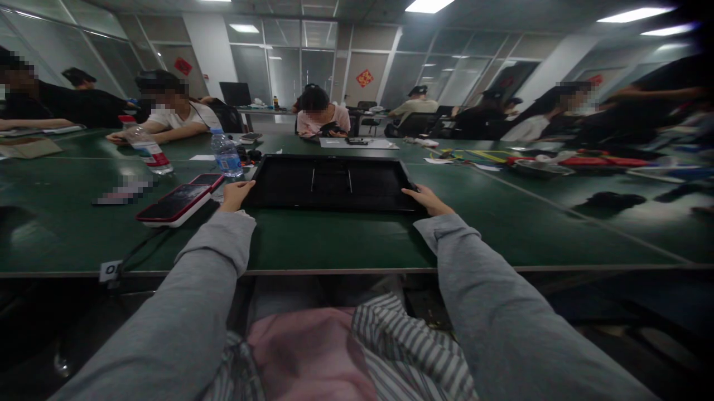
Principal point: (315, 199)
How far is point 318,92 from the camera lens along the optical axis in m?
1.048

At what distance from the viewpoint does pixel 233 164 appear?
23.51 inches

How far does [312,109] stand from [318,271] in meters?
1.202

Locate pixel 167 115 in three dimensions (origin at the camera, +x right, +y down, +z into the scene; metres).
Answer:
(-1.060, -0.798, 1.239)

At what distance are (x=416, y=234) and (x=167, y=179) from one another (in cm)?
82.6

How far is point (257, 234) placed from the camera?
1.175ft

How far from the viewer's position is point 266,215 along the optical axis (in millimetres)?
426

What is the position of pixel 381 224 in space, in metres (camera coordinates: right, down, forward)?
(0.157, 0.078, 0.409)

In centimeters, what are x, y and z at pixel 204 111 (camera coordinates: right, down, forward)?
(-80.8, -85.3, 125.5)

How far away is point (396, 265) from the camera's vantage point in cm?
31.4

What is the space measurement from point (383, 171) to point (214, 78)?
21.925ft

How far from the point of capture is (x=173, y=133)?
3.517 ft

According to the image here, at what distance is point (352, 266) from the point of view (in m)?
0.311

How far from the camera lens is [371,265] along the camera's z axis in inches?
12.35

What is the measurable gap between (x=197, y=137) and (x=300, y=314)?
1395 mm

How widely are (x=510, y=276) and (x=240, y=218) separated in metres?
0.455

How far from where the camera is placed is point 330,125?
1307 mm
